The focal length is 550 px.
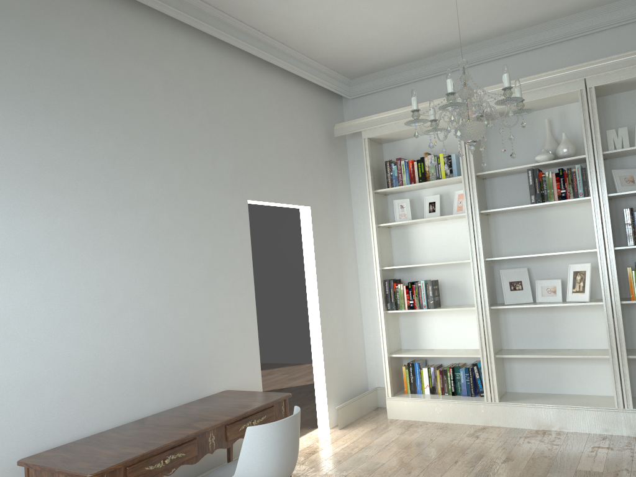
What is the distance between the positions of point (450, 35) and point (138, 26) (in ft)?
8.70

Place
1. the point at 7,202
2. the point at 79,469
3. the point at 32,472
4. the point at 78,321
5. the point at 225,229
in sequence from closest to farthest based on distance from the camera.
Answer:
the point at 79,469, the point at 32,472, the point at 7,202, the point at 78,321, the point at 225,229

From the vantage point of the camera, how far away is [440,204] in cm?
523

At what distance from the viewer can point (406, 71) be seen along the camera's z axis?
17.7 ft

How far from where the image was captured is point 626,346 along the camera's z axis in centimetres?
441

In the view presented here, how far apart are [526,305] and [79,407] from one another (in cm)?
339

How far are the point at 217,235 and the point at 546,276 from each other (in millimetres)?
2820

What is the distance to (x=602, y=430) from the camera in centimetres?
415

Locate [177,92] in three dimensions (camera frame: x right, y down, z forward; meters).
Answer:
(-0.96, -0.99, 3.75)

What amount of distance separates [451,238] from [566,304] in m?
1.21

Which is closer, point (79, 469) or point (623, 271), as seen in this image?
point (79, 469)

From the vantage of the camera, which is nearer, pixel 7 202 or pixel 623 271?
pixel 7 202

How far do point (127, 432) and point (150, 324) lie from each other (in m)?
0.70

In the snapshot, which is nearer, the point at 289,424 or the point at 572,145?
the point at 289,424

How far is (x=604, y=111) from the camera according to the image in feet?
14.8

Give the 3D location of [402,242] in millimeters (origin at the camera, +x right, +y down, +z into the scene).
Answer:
(836, 40, 5432)

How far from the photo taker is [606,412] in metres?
4.14

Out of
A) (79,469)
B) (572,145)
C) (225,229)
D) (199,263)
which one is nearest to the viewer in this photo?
(79,469)

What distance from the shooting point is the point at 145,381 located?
10.7 ft

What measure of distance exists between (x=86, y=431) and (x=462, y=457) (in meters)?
2.52

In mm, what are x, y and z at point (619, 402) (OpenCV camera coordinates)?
(2247, 1220, 4105)

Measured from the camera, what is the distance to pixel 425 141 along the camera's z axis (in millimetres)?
5321

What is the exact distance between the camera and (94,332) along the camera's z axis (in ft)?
9.88
